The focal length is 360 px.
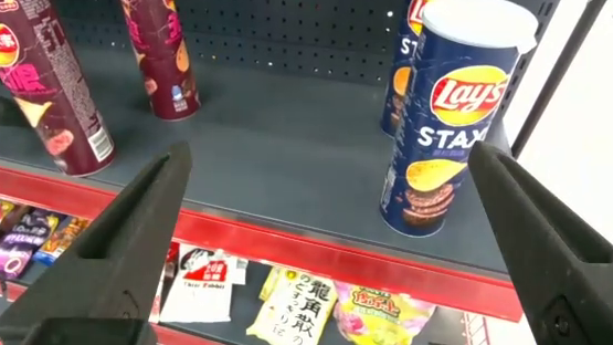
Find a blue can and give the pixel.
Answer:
[451, 122]

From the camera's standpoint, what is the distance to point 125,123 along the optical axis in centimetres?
49.4

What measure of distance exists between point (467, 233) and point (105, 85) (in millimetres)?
544

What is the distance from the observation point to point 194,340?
698mm

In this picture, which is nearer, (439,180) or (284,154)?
(439,180)

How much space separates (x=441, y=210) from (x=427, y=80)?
0.13 meters

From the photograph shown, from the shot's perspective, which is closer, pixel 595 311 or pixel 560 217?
pixel 595 311

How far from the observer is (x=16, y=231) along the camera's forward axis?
0.83 m

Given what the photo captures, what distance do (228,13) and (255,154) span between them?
244 mm

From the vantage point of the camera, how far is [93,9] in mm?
603

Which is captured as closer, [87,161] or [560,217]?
[560,217]

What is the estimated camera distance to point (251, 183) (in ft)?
1.35

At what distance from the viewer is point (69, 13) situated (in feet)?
2.04

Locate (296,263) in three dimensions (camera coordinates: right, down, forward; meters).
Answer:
(-0.011, 0.090, 0.370)

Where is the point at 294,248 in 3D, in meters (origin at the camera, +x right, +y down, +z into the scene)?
(-0.013, 0.073, 0.362)

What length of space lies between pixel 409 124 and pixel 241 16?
0.37m

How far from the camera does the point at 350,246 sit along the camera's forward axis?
0.35 meters

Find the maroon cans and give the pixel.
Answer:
(37, 77)

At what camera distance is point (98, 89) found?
1.835 feet
